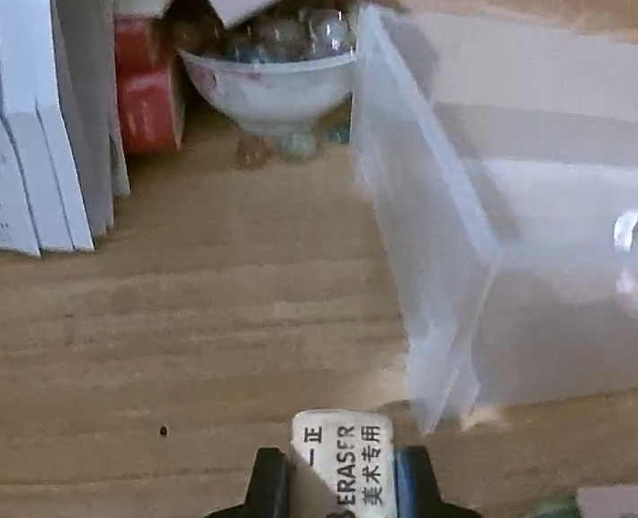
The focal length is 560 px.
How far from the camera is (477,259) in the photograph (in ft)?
0.39

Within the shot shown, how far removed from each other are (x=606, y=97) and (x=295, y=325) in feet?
0.69

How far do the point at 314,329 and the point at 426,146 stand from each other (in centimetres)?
8.2

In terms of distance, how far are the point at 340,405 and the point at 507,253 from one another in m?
0.08

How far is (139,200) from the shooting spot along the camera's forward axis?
0.834 ft

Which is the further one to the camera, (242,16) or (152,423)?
(242,16)

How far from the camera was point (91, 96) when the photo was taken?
203 millimetres

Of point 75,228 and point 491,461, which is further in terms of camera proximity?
point 75,228

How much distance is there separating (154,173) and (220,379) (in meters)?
0.13

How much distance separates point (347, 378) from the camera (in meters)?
0.18

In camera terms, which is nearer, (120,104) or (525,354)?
(525,354)

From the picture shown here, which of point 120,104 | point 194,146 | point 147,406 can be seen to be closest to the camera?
point 147,406

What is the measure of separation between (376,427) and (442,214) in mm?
58

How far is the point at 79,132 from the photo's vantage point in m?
0.20

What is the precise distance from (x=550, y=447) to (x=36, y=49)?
0.22 m

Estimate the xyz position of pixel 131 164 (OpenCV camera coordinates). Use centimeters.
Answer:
(-9.8, -5.1, 27.6)

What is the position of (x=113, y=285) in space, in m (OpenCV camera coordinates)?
(-0.083, 0.009, 0.213)

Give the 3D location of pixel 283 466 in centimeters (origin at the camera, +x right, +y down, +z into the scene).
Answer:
(-0.8, 4.4, 11.2)

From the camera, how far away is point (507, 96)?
26.3cm

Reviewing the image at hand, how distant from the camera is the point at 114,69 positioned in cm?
22.9

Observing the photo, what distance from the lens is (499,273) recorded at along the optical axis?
117 mm

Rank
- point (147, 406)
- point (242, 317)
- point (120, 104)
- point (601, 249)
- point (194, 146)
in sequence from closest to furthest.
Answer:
point (601, 249) < point (147, 406) < point (242, 317) < point (120, 104) < point (194, 146)

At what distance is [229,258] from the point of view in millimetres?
226
